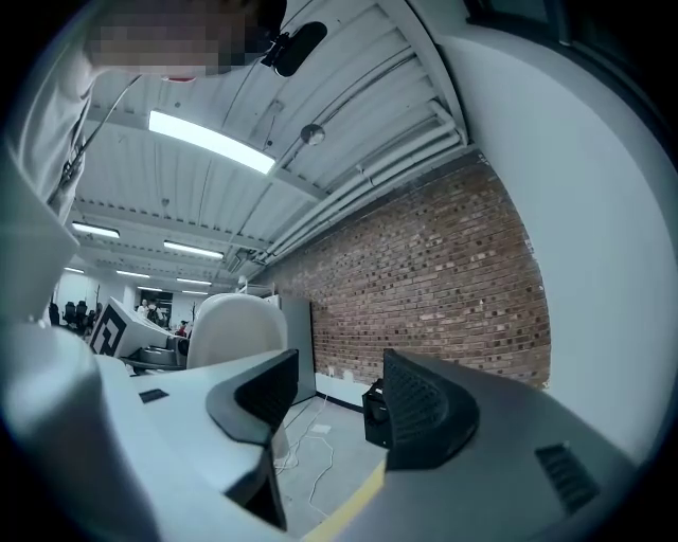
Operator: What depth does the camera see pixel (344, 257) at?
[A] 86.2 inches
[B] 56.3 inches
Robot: [A]
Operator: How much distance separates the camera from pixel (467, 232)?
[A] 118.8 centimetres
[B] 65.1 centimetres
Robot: [A]
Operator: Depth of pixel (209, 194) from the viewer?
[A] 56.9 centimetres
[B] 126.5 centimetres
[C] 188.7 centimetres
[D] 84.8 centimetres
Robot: [C]
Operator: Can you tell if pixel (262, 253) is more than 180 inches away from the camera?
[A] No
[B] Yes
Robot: [A]
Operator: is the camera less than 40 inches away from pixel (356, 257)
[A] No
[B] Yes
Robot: [A]
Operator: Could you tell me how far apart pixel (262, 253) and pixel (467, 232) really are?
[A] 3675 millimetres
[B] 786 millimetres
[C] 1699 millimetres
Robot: [A]
